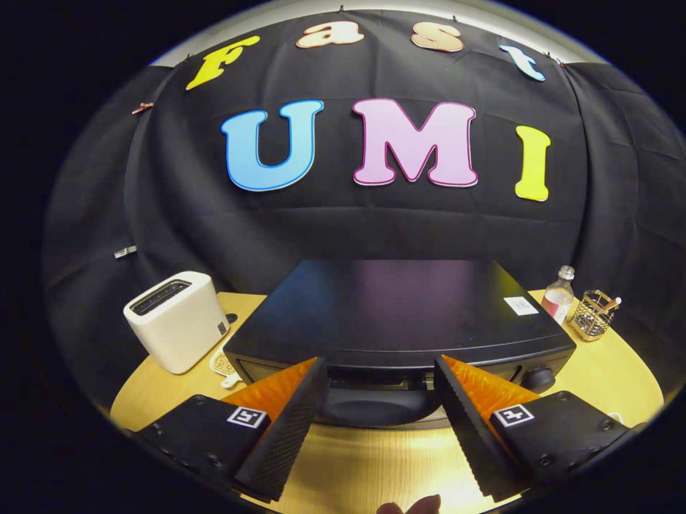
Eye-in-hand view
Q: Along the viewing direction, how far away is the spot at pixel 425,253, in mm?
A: ~674 millimetres
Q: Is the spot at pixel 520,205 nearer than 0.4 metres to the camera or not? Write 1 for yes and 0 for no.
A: 0
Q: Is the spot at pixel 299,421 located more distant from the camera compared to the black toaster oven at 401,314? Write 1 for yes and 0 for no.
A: 0
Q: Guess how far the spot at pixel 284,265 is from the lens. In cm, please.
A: ~72.7 centimetres
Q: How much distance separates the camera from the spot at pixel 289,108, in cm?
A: ~54.6 centimetres
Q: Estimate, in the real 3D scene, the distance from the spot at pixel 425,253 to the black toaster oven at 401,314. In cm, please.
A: ~50.7 centimetres
